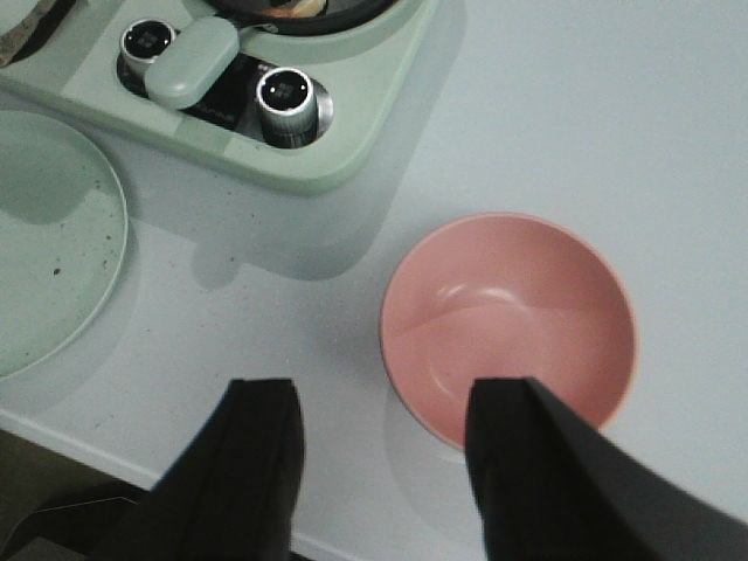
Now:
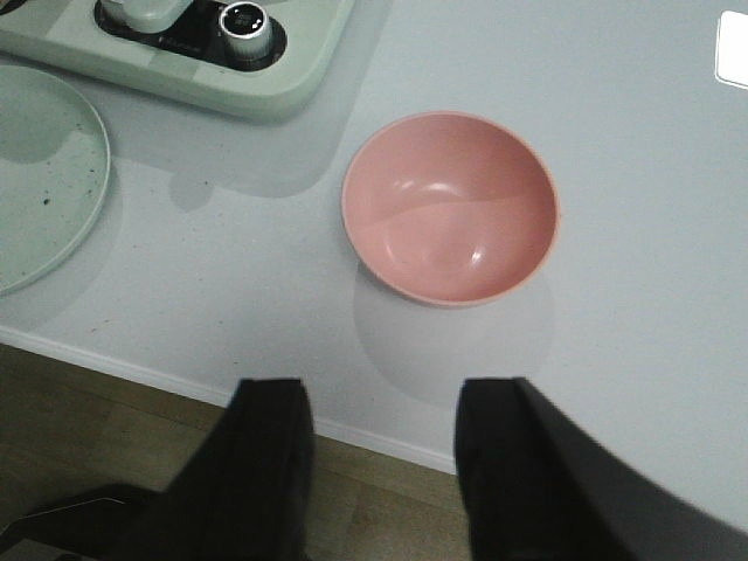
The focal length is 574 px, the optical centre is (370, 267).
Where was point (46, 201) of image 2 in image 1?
[56, 271]
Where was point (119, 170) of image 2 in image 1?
[138, 235]
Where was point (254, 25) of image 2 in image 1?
[296, 98]
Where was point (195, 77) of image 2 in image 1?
[227, 152]
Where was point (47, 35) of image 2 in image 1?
[64, 89]
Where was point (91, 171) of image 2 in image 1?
[108, 238]
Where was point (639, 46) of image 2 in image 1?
[741, 121]
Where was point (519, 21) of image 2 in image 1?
[601, 82]
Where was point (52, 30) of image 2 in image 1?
[69, 84]
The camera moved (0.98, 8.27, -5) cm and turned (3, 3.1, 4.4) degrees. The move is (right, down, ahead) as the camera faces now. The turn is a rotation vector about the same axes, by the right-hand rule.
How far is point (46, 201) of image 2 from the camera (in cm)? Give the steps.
Same point in image 1: (56, 271)
Lens distortion: small
Corrected for the turn = (56, 271) rotated by (-3, -3.1, -4.4) degrees = (16, 328)
Parallax in y = 328 − 201 = 127 px
Pixels from centre = 328 − 267 = 61 px
Depth = (focal length × move down − pixels from centre × move ahead) / parallax = (574 × 8.27 − 61 × (-5)) / 127 = (4746.98 − (-305)) / 127 = 5051.98 / 127 = 39.8 cm
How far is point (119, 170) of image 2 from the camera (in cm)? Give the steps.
Same point in image 1: (138, 235)
Lens distortion: small
Corrected for the turn = (138, 235) rotated by (-3, -3.1, -4.4) degrees = (101, 284)
Parallax in y = 284 − 170 = 114 px
Pixels from centre = 284 − 267 = 17 px
Depth = (focal length × move down − pixels from centre × move ahead) / parallax = (574 × 8.27 − 17 × (-5)) / 114 = (4746.98 − (-85)) / 114 = 4831.98 / 114 = 42.4 cm
